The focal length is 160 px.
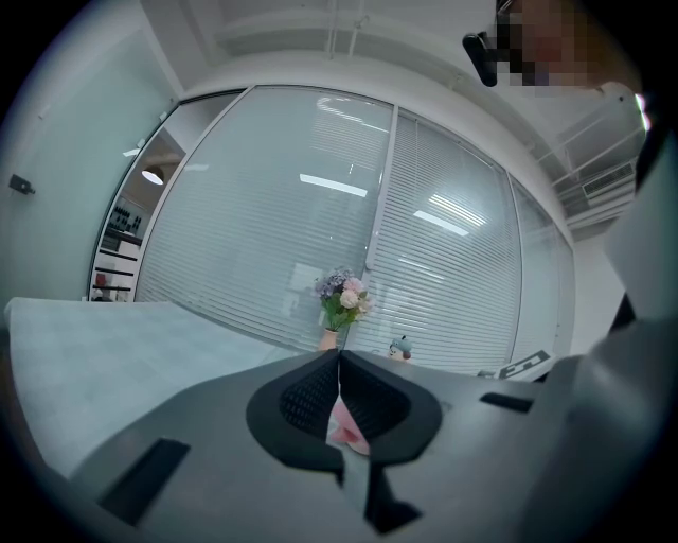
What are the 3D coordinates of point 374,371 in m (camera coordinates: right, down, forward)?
(0.019, 0.055, 0.078)

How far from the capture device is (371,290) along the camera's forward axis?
0.627m

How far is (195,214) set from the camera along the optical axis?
588mm

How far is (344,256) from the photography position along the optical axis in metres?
0.630

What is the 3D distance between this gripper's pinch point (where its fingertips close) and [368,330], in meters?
0.540

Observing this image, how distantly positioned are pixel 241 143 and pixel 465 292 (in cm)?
143.0

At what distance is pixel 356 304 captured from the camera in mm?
417

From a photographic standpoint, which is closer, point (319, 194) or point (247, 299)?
point (247, 299)

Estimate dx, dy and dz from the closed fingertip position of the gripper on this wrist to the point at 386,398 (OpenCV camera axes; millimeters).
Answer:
(15, 8, -46)

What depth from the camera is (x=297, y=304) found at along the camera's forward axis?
1.939 feet

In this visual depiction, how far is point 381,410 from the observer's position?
6.5 centimetres

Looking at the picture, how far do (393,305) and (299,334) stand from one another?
393 millimetres

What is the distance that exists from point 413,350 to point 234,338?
0.715 m

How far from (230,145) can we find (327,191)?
65.4 cm

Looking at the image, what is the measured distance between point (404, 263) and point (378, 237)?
0.159 meters

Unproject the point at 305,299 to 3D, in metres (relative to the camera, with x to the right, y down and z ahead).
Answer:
(-0.127, 0.107, 0.596)

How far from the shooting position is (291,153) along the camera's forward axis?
67.1cm

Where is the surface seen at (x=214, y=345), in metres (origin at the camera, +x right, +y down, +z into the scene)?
(-0.372, 0.221, 0.382)

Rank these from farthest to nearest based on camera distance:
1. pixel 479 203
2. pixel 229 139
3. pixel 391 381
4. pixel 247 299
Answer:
pixel 479 203, pixel 229 139, pixel 247 299, pixel 391 381

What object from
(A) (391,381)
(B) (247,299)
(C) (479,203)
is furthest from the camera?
(C) (479,203)

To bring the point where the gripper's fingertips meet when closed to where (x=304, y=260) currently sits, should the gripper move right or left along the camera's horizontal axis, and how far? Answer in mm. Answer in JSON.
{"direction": "left", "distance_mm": 142}

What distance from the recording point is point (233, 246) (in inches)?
23.28

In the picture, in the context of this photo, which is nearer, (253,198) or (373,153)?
(253,198)

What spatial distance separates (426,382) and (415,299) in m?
0.657

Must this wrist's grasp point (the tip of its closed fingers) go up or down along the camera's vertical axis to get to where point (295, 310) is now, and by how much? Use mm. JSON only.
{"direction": "down", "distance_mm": 94}

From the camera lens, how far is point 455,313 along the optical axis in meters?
0.664

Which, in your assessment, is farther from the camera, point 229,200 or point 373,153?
point 373,153
